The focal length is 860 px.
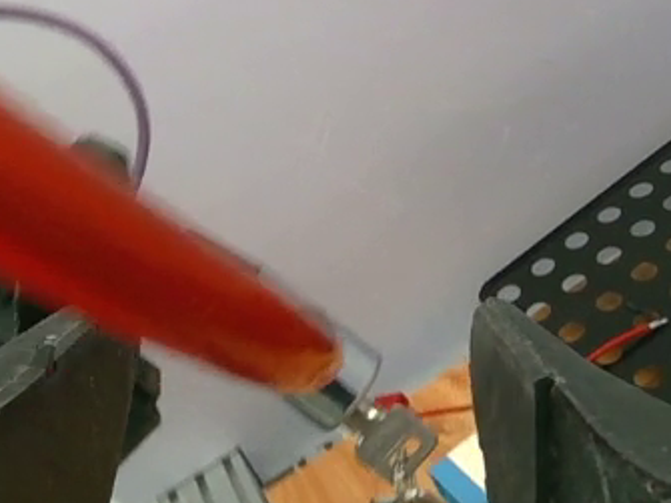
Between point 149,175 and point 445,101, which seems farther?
point 445,101

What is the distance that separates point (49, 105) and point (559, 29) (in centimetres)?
47.9

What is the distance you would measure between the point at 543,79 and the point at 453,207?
153 mm

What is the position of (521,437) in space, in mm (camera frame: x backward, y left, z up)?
(-103, -22, -22)

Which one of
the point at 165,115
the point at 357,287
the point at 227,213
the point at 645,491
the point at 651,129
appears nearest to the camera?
the point at 645,491

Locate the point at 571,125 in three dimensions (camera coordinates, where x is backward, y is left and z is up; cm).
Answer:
(-86.5, -23.9, 12.8)

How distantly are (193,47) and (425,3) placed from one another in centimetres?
21.5

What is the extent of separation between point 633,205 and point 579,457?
0.785 meters

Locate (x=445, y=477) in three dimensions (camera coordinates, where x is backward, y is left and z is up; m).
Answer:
(-0.675, -0.085, -0.174)

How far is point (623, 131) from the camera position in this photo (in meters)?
0.890

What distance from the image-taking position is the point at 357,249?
32.48 inches

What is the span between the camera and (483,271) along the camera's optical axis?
2.897 feet

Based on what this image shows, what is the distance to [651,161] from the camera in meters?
0.856

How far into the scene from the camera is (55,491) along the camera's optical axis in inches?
4.29

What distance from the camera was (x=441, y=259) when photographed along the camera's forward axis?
86.2 centimetres

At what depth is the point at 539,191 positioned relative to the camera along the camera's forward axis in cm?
87.7

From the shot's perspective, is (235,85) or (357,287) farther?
(357,287)

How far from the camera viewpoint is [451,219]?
0.852m

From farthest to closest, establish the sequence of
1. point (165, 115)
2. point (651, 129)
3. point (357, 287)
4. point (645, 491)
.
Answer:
point (651, 129) > point (357, 287) > point (165, 115) > point (645, 491)

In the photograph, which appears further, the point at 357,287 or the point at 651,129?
the point at 651,129

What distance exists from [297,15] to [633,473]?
2.286ft

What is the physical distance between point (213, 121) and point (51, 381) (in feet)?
2.116

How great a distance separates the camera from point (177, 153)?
2.404ft
